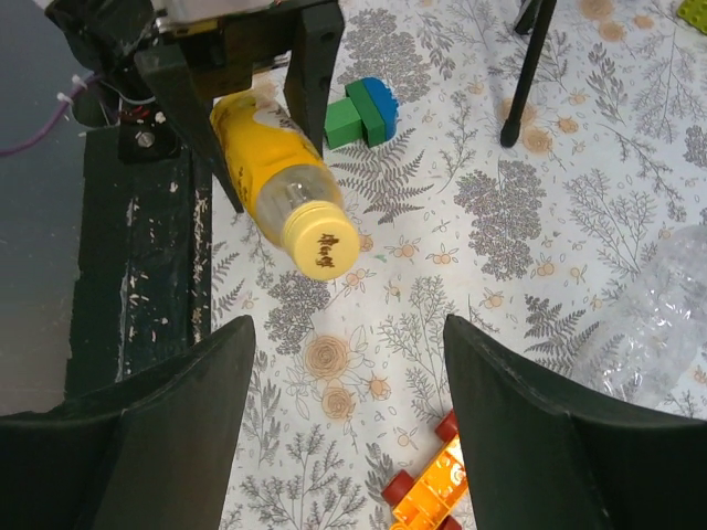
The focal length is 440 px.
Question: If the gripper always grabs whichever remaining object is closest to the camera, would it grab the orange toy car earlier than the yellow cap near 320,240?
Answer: No

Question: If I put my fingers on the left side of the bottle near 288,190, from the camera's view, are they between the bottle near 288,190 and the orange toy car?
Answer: No

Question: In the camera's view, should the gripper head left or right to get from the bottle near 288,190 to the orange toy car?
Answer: Right

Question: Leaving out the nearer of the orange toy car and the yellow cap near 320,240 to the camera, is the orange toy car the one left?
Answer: Yes

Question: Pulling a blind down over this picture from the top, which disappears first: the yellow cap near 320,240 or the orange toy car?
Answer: The yellow cap

